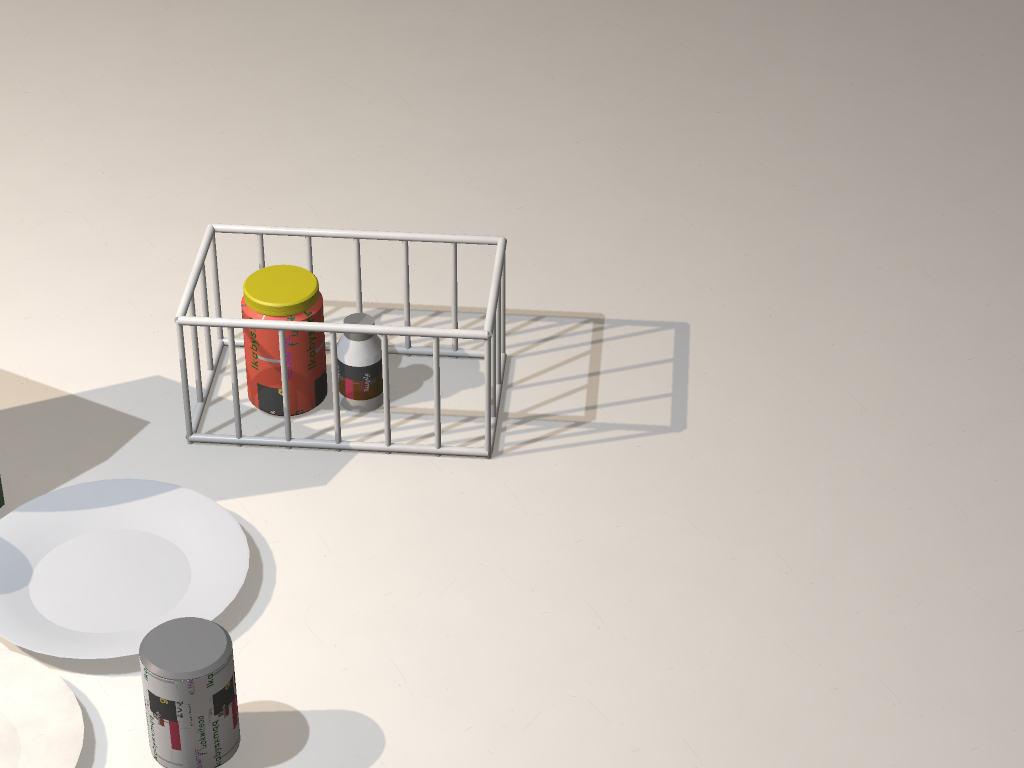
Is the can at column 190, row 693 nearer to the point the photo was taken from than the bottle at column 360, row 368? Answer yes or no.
Yes.
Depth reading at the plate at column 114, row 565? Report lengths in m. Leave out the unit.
2.13
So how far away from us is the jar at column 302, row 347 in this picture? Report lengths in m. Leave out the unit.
2.27
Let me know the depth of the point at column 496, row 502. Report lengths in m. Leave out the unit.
2.21
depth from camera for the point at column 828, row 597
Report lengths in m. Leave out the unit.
2.10
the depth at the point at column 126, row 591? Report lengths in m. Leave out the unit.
2.10
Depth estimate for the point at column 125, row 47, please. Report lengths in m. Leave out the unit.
2.95
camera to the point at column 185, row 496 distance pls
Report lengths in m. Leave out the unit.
2.18
